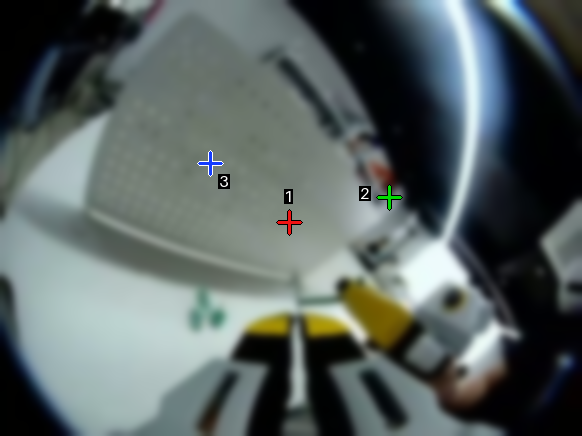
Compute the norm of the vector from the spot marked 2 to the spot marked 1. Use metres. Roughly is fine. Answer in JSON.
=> {"value_m": 4.68}
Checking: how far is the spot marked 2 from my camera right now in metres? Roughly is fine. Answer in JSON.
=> {"value_m": 4.41}
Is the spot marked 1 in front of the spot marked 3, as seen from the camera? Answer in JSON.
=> {"value": false}
